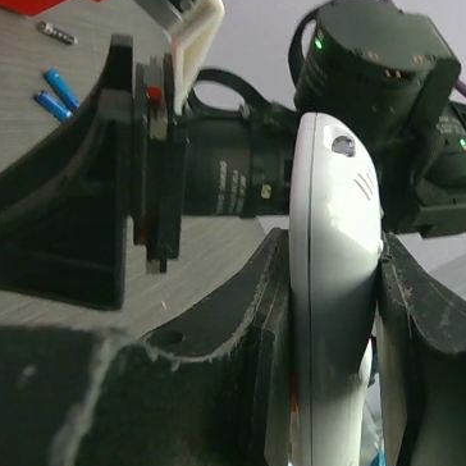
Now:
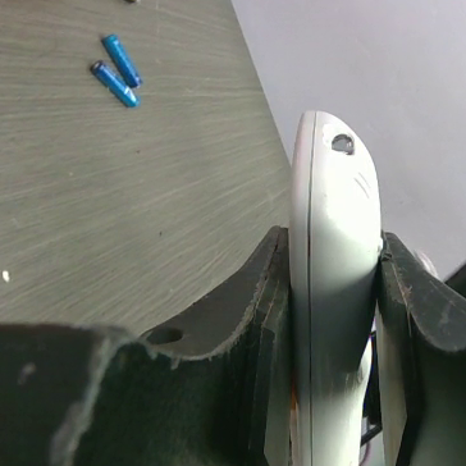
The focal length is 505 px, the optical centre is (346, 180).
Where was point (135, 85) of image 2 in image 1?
[76, 109]
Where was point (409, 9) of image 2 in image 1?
hidden
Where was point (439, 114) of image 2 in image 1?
hidden
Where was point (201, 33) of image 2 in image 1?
hidden
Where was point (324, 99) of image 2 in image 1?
hidden
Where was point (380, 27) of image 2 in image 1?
hidden
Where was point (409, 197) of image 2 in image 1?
hidden
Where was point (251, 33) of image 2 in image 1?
hidden
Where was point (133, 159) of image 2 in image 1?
hidden
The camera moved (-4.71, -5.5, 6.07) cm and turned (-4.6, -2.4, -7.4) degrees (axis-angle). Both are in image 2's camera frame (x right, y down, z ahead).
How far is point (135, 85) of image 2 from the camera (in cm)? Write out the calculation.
Match in image 1: (76, 109)
Lens distortion: small
Without the rotation = (76, 109) rotated by (4.6, 2.4, 7.4) degrees = (112, 36)
Parallax in y = 36 - 85 = -49 px
Pixels from centre = 36 - 180 = -144 px
Depth = (focal length · move down - pixels from centre · move ahead) / parallax = (505 · (-5.5) - (-144) · 6.07) / (-49) = (-2777.5 - (-874.08)) / (-49) = -1903.42 / (-49) = 38.8 cm
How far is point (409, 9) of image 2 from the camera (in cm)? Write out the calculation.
Match in image 1: hidden, so can't triangulate
Depth by eye ≈ 71.8 cm
